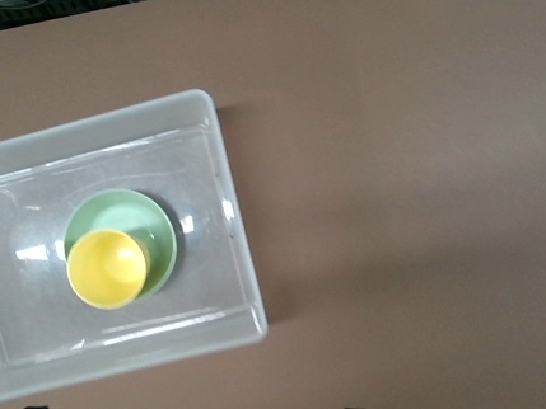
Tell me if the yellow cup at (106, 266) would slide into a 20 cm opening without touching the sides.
Yes
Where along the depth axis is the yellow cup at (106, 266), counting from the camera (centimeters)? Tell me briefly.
It's 50.7 cm away.
